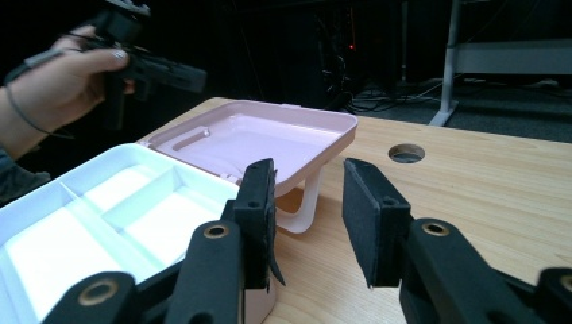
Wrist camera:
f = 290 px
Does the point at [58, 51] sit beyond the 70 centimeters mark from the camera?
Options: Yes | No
No
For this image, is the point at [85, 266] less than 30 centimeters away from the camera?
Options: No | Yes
Yes
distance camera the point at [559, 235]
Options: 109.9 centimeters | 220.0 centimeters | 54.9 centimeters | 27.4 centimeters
27.4 centimeters
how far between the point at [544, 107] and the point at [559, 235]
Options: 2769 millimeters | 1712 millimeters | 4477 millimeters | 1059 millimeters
1712 millimeters
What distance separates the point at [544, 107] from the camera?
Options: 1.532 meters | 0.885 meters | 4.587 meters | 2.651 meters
1.532 meters
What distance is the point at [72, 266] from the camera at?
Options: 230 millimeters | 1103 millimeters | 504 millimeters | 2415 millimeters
230 millimeters
